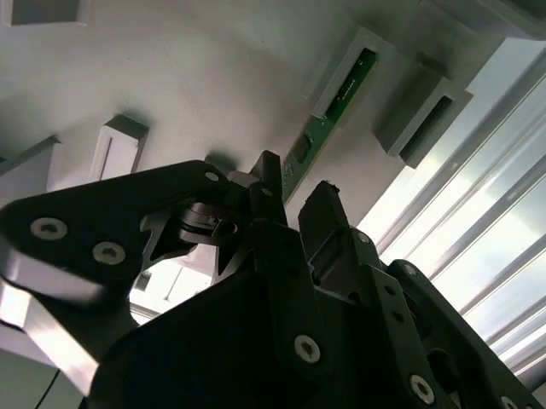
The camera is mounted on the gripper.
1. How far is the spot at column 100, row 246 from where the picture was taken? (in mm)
It's roughly 68 mm from the lens.
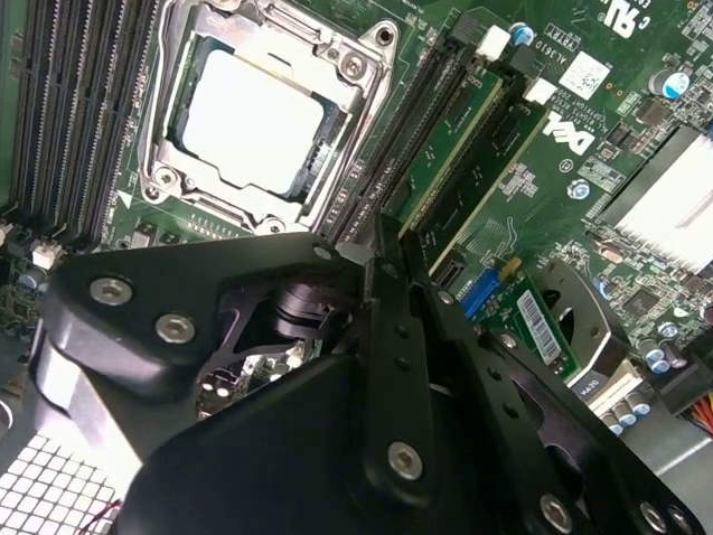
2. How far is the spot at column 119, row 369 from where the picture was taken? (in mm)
It's roughly 66 mm from the lens.
